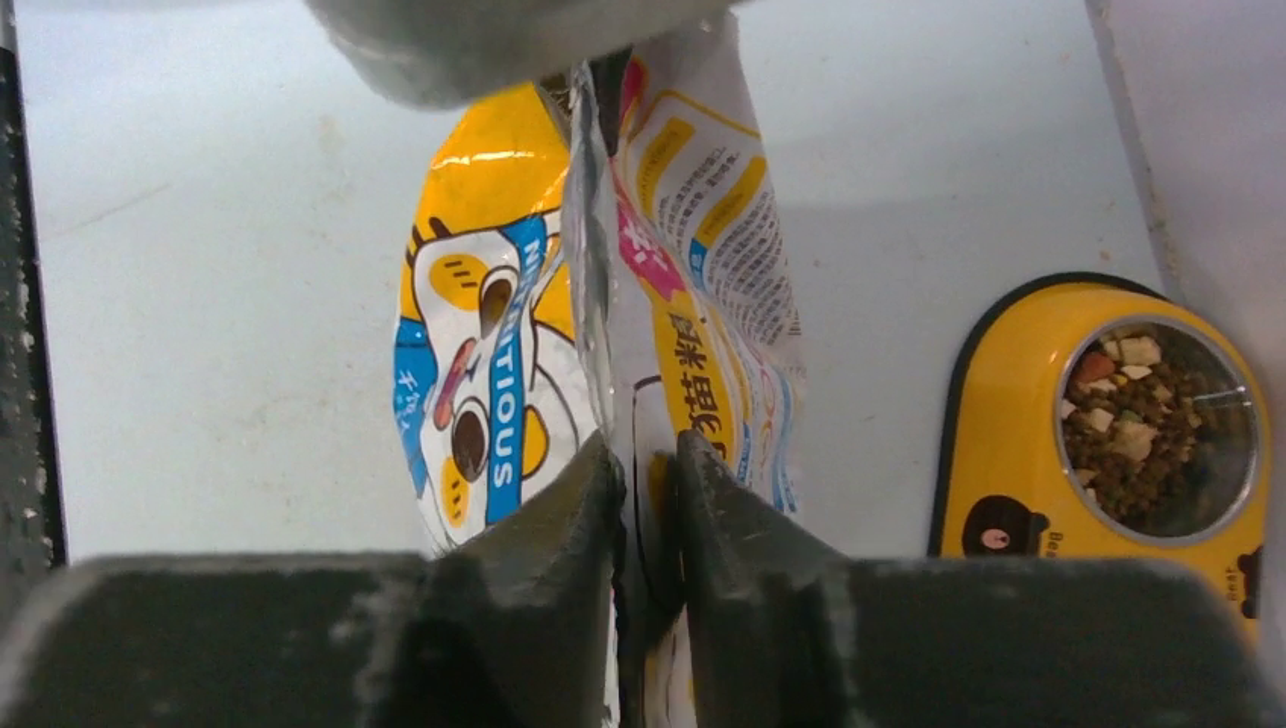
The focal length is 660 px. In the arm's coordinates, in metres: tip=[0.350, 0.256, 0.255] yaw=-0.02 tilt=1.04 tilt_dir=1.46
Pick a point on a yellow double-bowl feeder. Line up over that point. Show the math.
Yellow double-bowl feeder: at (1104, 463)
Going straight down, the gripper lands at: (645, 443)
Error right in the picture ≈ 0.307 m
Error up in the picture ≈ -0.009 m
Picture right, in the arm's axes = (cos(yaw), sin(yaw)) = (cos(-0.02), sin(-0.02)) = (1.000, -0.020)
Picture up, in the arm's axes = (-sin(yaw), cos(yaw)) = (0.020, 1.000)
Move = error right × picture right + error up × picture up = 0.307 × (1.000, -0.020) + (-0.009) × (0.020, 1.000) = (0.307, -0.015) m
Target = tip + move = (0.350, 0.256) + (0.307, -0.015) = (0.657, 0.241) m
Distance to move = √(0.307² + (-0.015)²) = 0.307 m
Lined up before moving (within 0.02 m)? 0.307 ≥ 0.02, so no
